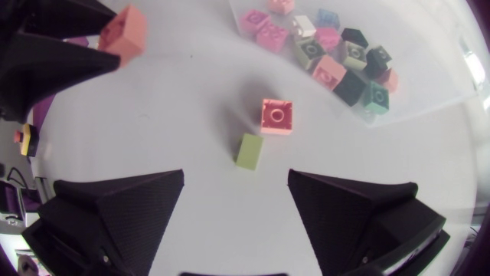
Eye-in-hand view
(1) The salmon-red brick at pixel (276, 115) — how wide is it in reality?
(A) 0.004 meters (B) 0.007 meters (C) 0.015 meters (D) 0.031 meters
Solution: D
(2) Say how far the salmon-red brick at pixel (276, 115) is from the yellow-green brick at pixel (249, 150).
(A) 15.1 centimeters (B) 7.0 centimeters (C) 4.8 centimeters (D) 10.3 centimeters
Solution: C
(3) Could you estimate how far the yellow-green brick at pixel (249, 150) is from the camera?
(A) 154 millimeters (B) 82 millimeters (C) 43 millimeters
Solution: A
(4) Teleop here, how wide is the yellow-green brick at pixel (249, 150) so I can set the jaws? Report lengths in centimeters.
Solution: 1.8 centimeters.
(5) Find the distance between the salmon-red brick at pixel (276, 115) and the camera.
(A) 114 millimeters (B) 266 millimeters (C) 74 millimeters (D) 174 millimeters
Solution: D
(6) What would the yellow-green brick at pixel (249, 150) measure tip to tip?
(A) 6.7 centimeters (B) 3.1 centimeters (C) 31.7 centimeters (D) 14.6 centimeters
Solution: B
